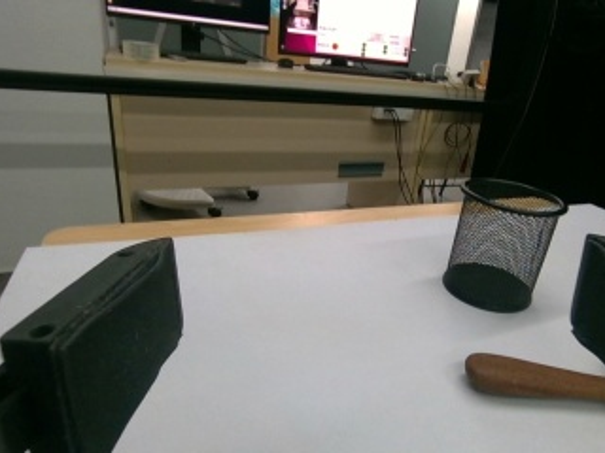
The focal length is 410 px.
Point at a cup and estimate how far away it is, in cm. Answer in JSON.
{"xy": [509, 216], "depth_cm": 32.9}
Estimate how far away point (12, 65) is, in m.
1.076
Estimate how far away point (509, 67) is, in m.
1.472
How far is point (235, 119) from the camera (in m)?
1.421
